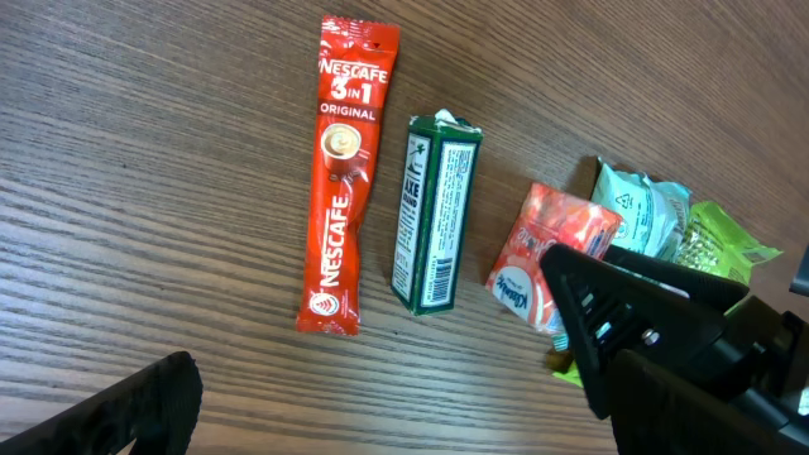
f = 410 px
Quick one: in the hand's frame, is the red-orange packet at (358, 42) up or down from the tool line, and how far in m? Reply in plain English.
Go 0.067 metres up.
Should you shift left or right to be lined up with the green snack packet at (721, 250)? Reply in plain English.
For the green snack packet at (721, 250), it's right.
How far must the arm move sideways so the gripper is aligned with the dark green box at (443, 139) in m? Reply in plain English.
About 0.017 metres right.
What's the left-right separation from the fingertips to the red-orange packet at (358, 42) in m? Reply in plain English.
Roughly 0.020 metres left for the red-orange packet at (358, 42).
Up or down in the image to point at the dark green box? Reply in plain English.
Go up to aim at the dark green box.
